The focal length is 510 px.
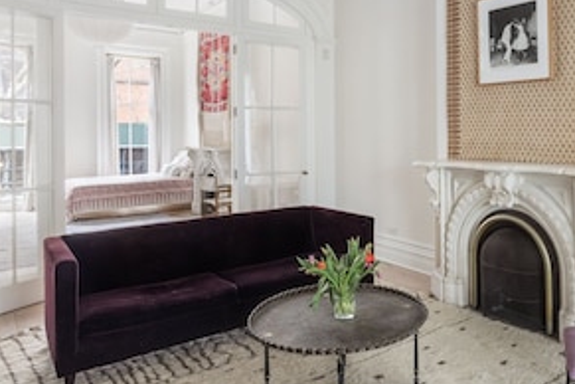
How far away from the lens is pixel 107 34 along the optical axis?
24.6 feet

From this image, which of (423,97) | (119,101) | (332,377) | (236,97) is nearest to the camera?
(332,377)

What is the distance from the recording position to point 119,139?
10.0 metres

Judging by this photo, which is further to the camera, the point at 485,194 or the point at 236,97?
the point at 236,97

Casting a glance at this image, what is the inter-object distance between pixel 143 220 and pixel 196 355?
16.7ft

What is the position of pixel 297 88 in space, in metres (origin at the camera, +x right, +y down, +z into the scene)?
(0.15, -1.18, 5.74)

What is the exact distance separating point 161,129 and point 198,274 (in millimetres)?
6640

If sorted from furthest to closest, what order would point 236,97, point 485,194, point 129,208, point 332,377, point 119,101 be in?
point 119,101, point 129,208, point 236,97, point 485,194, point 332,377

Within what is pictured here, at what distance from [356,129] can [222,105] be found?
3932 mm

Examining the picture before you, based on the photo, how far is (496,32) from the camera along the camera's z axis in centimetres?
340

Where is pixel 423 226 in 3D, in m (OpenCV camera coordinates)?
(1.29, 0.32, 4.67)

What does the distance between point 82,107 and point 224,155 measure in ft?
9.61

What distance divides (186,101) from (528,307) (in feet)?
26.0

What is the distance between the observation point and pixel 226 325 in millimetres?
3504

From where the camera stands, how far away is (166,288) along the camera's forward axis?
3.58 meters

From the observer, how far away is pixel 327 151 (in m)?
5.83

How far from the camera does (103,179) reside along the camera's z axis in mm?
8660

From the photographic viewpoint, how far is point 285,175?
5778 mm

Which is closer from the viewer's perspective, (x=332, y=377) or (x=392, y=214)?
(x=332, y=377)

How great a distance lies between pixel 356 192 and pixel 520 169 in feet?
8.32

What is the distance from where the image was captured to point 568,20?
2.92 metres

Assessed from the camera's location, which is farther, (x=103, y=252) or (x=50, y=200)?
(x=50, y=200)

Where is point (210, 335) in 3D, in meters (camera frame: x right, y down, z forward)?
(-0.42, 0.87, 3.55)
